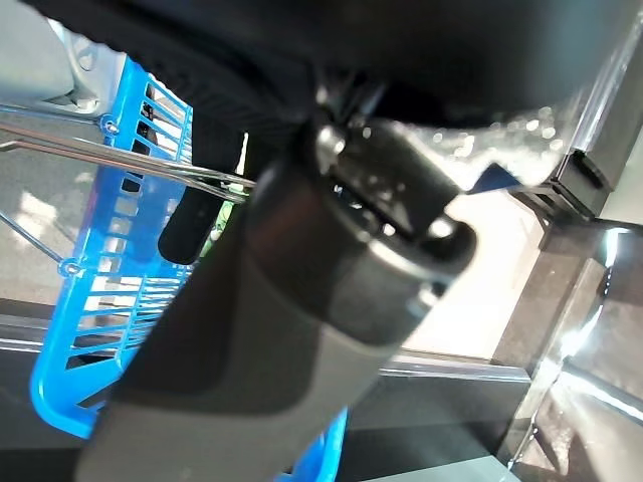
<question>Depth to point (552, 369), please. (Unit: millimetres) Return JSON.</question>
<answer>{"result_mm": 1031}</answer>
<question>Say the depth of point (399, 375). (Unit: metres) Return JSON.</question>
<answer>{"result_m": 0.647}</answer>
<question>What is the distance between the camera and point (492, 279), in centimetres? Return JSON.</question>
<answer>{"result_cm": 97.4}</answer>
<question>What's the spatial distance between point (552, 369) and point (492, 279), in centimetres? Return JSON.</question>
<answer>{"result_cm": 39.8}</answer>
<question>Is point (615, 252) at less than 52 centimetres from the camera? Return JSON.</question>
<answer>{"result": false}</answer>
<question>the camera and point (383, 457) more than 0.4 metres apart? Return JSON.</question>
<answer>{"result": true}</answer>
